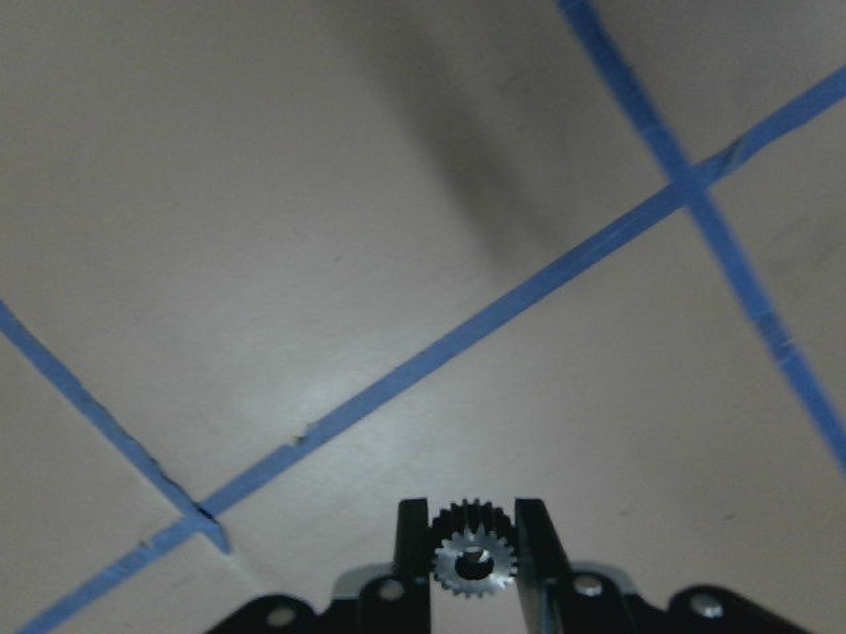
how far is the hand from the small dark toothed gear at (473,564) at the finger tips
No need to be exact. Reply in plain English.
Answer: The gap between the jaw tips and the small dark toothed gear at (473,564) is about 0.02 m.
